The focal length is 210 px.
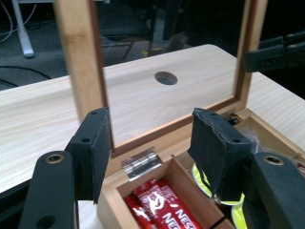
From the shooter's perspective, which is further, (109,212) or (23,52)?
(23,52)

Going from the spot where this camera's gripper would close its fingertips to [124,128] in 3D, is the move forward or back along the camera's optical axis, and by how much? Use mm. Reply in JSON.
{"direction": "forward", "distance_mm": 72}

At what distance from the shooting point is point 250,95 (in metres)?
0.46

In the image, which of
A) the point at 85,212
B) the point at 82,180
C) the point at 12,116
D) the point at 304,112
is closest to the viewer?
the point at 82,180

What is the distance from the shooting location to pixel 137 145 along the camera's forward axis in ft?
0.64

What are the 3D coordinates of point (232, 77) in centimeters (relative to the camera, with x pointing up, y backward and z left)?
(4.7, -27.2, -10.1)

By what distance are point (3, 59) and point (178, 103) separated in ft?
5.38

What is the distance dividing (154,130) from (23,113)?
0.23 meters

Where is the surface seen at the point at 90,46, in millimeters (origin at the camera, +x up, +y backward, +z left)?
(45, -133, 41)

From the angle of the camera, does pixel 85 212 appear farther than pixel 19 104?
No

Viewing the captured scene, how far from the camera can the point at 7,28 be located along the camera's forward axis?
1.63m

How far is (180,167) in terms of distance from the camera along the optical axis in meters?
0.21

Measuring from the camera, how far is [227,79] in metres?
0.27

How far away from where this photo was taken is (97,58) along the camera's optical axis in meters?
0.14

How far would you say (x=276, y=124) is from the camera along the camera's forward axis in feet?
1.34

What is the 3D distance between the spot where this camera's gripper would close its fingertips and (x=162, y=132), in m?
0.10

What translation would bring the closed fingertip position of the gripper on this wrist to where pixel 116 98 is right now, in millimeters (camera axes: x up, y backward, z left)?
(20, -59, 31)

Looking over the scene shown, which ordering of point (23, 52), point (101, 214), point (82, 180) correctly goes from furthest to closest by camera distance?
1. point (23, 52)
2. point (101, 214)
3. point (82, 180)

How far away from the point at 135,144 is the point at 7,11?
1.95 metres

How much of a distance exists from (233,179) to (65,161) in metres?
0.06

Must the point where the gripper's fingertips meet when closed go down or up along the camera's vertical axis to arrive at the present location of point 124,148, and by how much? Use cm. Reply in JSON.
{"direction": "down", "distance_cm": 2.5}

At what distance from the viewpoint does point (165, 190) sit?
0.22m

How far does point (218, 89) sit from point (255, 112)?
0.20m

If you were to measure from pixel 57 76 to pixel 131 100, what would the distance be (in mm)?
1371

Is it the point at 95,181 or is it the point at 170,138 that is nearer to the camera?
the point at 95,181

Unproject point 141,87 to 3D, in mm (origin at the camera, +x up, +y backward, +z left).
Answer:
(25, -188, 10)

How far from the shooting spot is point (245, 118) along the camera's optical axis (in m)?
0.28
